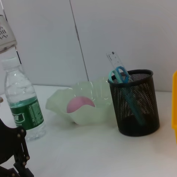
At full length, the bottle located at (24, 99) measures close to 0.177 m.
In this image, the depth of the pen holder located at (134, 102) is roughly 0.394 m.
